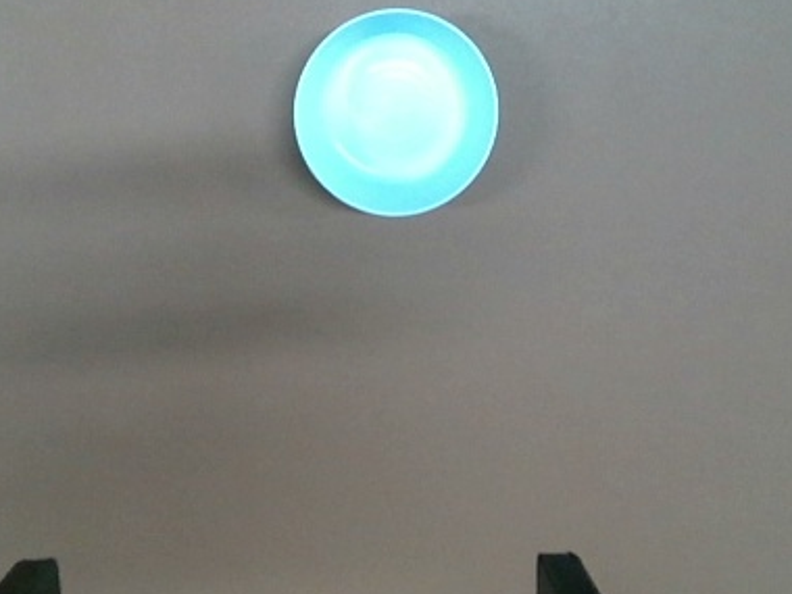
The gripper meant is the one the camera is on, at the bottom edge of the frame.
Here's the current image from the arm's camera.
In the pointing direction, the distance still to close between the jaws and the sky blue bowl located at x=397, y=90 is 36 centimeters.
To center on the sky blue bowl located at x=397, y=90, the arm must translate right.
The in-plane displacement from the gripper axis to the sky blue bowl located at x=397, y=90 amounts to 4 centimeters to the right and 14 centimeters up.
